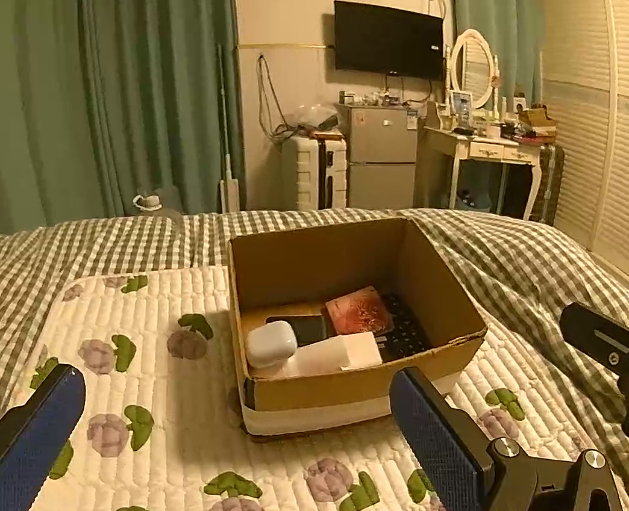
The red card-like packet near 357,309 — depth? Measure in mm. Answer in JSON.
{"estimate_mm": 437}
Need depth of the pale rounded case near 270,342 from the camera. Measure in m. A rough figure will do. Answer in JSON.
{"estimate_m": 0.33}
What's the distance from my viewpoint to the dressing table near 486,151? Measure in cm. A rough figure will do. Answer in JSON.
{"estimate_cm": 192}
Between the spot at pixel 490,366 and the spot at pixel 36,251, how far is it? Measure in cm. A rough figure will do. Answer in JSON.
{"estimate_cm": 66}
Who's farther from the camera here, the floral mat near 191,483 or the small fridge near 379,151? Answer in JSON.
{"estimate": "small fridge"}
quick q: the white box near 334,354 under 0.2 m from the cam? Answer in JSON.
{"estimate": false}
